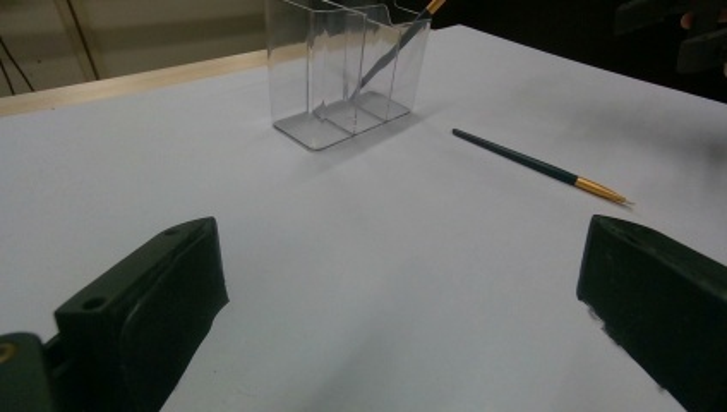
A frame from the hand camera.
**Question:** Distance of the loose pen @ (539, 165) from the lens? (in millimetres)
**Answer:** 299

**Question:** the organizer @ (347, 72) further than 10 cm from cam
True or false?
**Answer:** True.

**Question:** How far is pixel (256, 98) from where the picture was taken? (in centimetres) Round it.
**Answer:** 35

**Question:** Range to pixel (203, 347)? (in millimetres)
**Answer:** 159

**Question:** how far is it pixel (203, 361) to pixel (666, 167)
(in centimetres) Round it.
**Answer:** 39

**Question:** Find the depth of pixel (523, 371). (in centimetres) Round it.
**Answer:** 17

